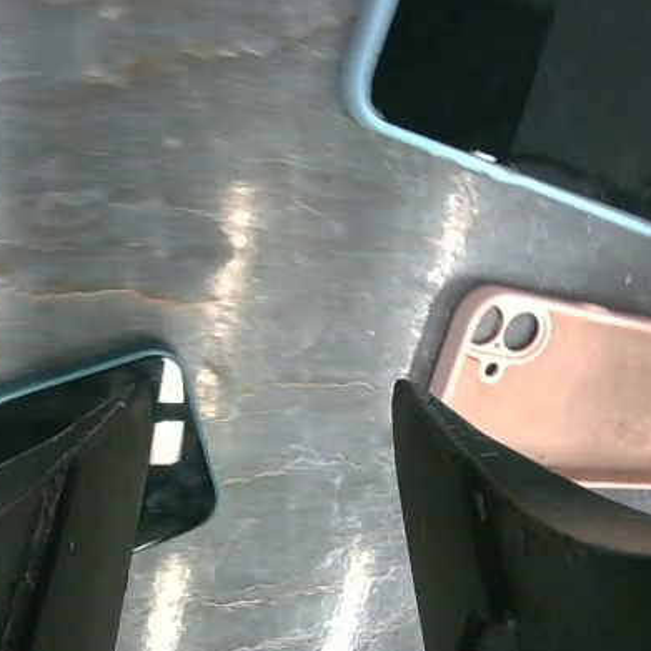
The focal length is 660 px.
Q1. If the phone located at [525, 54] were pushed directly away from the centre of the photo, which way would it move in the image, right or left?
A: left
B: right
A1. B

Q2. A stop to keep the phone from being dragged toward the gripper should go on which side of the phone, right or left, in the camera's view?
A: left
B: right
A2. A

